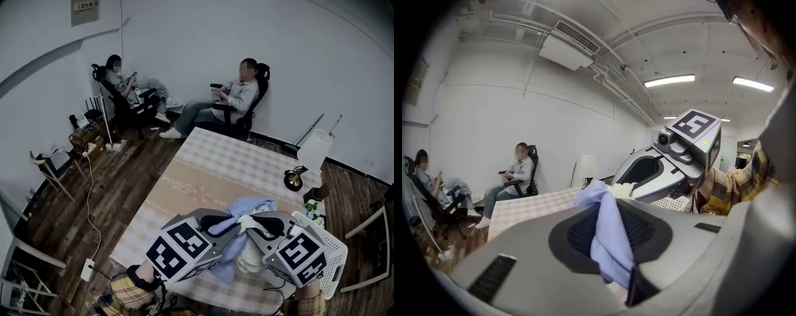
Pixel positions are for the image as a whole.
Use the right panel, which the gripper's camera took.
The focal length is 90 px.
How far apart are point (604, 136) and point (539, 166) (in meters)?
1.619

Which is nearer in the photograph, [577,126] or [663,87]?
[577,126]

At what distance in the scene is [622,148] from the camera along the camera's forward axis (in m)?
3.089

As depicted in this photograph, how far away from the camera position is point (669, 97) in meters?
2.691

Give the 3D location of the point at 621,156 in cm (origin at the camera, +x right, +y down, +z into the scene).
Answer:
(55.4, 1.7, 309.8)

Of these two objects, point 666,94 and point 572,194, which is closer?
point 572,194

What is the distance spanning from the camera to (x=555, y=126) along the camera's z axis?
1.455 meters

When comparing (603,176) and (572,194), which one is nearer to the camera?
(572,194)

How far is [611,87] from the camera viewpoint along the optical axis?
6.099 feet

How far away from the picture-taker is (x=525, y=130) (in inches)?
43.72

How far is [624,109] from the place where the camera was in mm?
2870

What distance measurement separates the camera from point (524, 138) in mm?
1117

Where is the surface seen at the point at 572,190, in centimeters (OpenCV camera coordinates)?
(-28.0, 30.5, 74.3)

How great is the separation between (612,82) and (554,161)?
1.980 m

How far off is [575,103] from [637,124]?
9.256ft

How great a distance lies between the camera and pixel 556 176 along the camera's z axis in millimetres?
1591

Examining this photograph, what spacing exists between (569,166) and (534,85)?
1543mm
